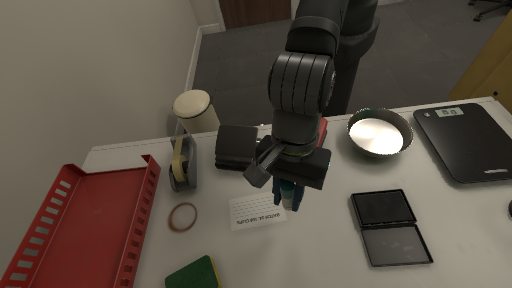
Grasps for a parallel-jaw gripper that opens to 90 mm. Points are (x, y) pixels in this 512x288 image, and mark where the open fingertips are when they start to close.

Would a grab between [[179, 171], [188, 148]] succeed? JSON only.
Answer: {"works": false, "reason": "too_narrow"}

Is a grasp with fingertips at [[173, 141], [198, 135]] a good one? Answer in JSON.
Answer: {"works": false, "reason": "slips"}

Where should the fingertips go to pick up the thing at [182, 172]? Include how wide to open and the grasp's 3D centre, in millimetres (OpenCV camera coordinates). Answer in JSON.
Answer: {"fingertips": [[169, 160], [199, 157]], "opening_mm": 83, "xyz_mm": [-188, 39, 587]}

